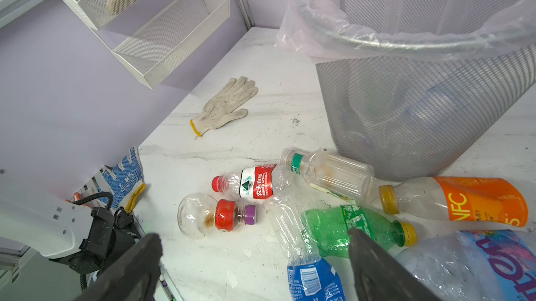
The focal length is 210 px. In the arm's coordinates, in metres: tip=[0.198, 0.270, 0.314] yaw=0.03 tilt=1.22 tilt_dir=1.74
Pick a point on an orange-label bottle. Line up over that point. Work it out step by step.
Orange-label bottle: pixel (480, 200)
Spot straight below the gripper: (317, 290)
Error right in the picture ≈ 0.217 m
Error up in the picture ≈ 0.078 m
Picture right, in the arm's axes = (cos(yaw), sin(yaw)) = (cos(0.03), sin(0.03)) = (1.000, 0.030)
Picture up, in the arm's axes = (-sin(yaw), cos(yaw)) = (-0.030, 1.000)
Move = error right * picture right + error up * picture up = 0.217 * (1.000, 0.030) + 0.078 * (-0.030, 1.000) = (0.215, 0.085) m
Goal = tip + move = (0.198, 0.270) + (0.215, 0.085) = (0.413, 0.355) m
Length of the move = sqrt(0.215^2 + 0.085^2) = 0.231 m
Lined up before the move (within 0.02 m)? 0.231 >= 0.02, so no
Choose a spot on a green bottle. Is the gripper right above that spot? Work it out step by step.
Green bottle: pixel (330, 223)
Spot straight below the gripper: (317, 290)
Error right in the picture ≈ 0.034 m
Error up in the picture ≈ 0.077 m
Picture right, in the arm's axes = (cos(yaw), sin(yaw)) = (cos(0.03), sin(0.03)) = (1.000, 0.030)
Picture up, in the arm's axes = (-sin(yaw), cos(yaw)) = (-0.030, 1.000)
Move = error right * picture right + error up * picture up = 0.034 * (1.000, 0.030) + 0.077 * (-0.030, 1.000) = (0.032, 0.078) m
Goal = tip + move = (0.198, 0.270) + (0.032, 0.078) = (0.230, 0.348) m
Length of the move = sqrt(0.032^2 + 0.078^2) = 0.084 m
Lined up (within 0.02 m)? 0.084 >= 0.02, so no
